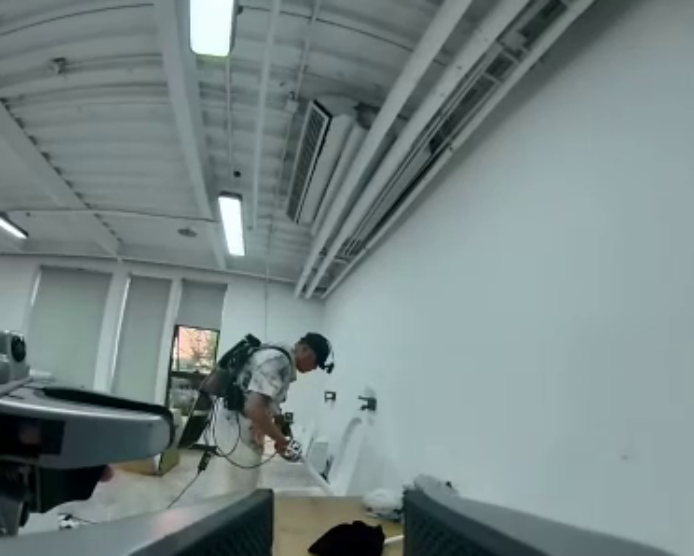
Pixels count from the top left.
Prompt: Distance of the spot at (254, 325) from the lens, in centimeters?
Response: 383.6

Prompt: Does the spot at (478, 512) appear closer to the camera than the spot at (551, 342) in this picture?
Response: Yep

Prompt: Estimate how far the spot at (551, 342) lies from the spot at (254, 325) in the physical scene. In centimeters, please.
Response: 363.8

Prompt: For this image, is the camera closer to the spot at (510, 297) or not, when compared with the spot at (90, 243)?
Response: Yep

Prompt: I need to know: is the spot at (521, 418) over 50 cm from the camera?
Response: Yep

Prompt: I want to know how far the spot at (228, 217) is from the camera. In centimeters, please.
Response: 249.0

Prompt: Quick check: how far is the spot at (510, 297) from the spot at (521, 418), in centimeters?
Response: 47.7

